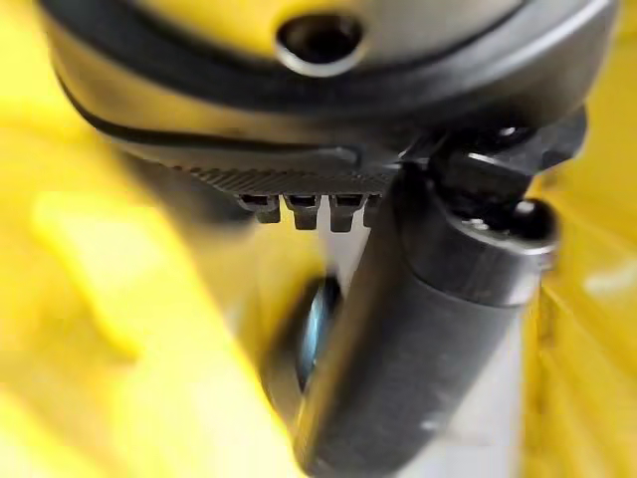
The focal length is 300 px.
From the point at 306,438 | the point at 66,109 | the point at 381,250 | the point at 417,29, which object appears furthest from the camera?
the point at 66,109

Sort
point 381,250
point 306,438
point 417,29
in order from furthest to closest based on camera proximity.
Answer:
point 306,438, point 381,250, point 417,29

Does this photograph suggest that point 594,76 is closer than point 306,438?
Yes

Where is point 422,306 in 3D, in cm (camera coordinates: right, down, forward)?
(1.8, 1.1, 6.1)

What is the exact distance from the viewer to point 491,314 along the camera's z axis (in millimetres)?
60

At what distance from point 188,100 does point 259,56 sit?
0.52 inches

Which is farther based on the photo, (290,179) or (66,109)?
(66,109)

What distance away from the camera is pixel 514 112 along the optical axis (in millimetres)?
50

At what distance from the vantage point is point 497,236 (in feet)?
0.178

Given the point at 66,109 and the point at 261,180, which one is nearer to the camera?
the point at 261,180

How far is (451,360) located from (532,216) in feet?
0.112

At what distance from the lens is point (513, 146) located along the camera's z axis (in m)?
0.054

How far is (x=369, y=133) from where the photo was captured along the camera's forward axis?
0.052 meters

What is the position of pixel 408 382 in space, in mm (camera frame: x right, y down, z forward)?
(18, 31, 72)

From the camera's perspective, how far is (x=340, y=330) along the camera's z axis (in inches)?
3.10

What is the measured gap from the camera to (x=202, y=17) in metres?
0.041

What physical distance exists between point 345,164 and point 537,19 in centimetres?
3.6

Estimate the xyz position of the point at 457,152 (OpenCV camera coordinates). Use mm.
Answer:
(21, -17, 53)

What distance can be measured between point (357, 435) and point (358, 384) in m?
0.020

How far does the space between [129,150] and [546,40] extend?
75 millimetres

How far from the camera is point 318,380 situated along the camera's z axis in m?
0.091

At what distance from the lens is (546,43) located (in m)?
0.042

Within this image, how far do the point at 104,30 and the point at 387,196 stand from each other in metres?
0.053
